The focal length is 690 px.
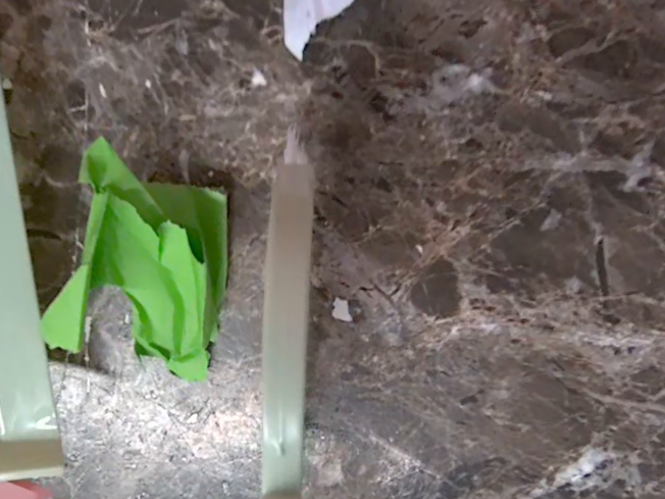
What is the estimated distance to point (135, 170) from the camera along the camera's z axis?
209mm

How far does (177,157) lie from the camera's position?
0.21 metres

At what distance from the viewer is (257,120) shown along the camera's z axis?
20.8 cm

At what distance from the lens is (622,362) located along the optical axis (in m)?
0.23

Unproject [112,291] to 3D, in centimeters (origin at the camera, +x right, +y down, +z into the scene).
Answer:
(-7.1, 1.4, 21.6)

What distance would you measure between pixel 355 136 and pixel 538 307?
75 millimetres

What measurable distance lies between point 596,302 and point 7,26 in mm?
189

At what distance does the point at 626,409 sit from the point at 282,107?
5.59 inches

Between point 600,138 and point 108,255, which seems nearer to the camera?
point 108,255

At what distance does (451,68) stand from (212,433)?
12.8 centimetres

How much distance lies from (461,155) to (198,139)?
0.08 metres

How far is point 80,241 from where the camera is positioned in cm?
21.2

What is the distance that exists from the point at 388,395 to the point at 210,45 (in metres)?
0.11

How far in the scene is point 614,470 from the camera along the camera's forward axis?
233 millimetres

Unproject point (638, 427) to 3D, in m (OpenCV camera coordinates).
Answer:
(0.100, 0.056, 0.230)

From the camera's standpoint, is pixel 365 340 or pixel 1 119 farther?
pixel 365 340

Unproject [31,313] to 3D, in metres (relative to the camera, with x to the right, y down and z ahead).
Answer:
(-0.094, 0.019, 0.206)

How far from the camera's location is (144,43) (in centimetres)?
20.3

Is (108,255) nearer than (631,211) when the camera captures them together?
Yes

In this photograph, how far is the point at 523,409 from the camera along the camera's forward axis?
228mm

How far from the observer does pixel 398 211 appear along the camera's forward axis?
0.703ft
